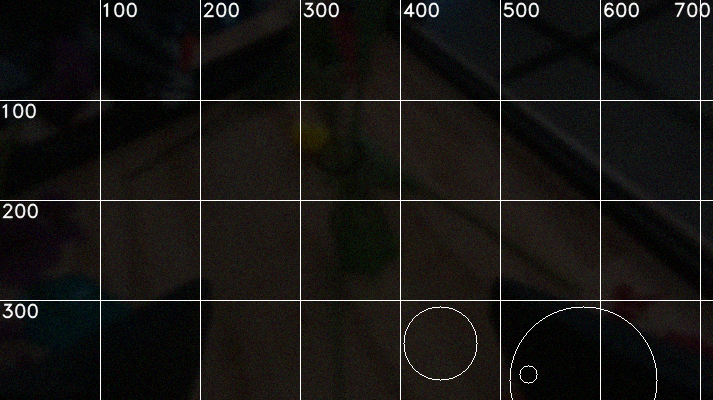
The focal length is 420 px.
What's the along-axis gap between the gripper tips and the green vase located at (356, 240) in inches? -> Something like 9.2 inches.
